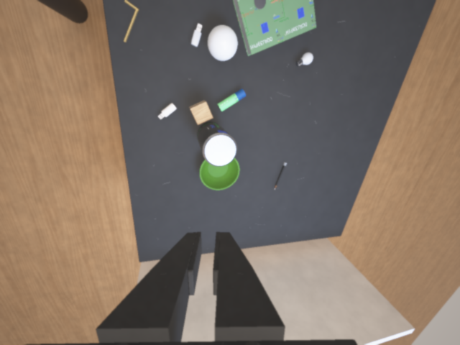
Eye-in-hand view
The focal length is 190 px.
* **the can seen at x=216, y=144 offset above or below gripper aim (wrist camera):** up by 2.1cm
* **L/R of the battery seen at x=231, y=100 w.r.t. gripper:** right
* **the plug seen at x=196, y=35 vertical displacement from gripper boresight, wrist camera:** up by 21.7cm
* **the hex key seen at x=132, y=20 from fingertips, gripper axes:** left by 15.5cm / up by 23.3cm / forward by 31.2cm
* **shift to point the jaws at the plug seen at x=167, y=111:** left by 11.4cm / up by 8.0cm
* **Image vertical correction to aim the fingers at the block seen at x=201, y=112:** up
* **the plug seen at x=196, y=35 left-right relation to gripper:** left
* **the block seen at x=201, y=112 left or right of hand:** left
